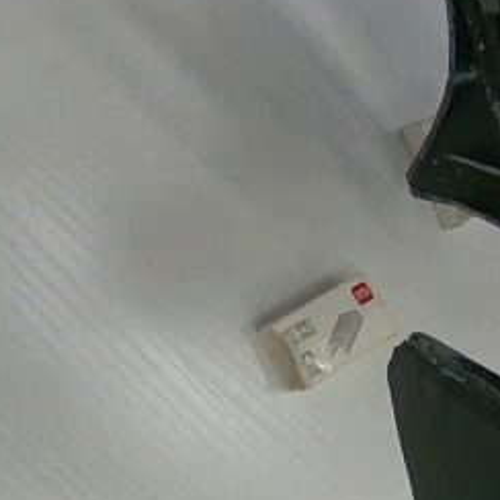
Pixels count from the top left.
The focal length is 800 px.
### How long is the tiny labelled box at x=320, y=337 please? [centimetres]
5.3

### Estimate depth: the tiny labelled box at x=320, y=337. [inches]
13.0

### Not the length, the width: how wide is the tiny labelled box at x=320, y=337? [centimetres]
3.0

